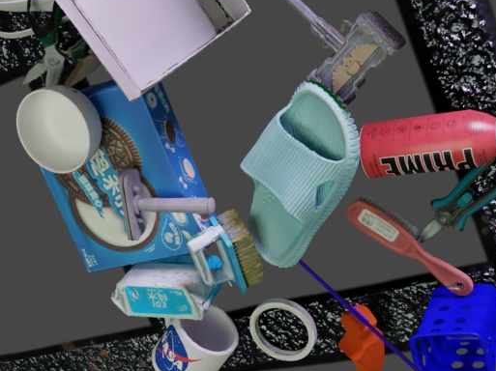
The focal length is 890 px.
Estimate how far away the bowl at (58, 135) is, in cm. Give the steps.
Opposite edges: (59, 85), (59, 174)
Physical span parallel to the image plane ≈ 10.9 cm
Span in the image = 174 − 85 = 89 px
Depth = focal length × physical span ÷ span in the image = 890 × 10.9 ÷ 89 = 109.0 cm
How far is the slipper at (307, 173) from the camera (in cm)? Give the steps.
Opposite edges: (342, 104), (252, 238)
Physical span parallel to the image plane ≈ 18.7 cm
Span in the image = √((342 − 252)² + (238 − 104)²) = 161 px
Depth = focal length × physical span ÷ span in the image = 890 × 18.7 ÷ 161 = 103.4 cm
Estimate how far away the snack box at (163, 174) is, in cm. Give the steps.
Opposite edges: (112, 81), (112, 268)
Physical span parallel to the image plane ≈ 24.4 cm
Span in the image = 268 − 81 = 187 px
Depth = focal length × physical span ÷ span in the image = 890 × 24.4 ÷ 187 = 116.1 cm
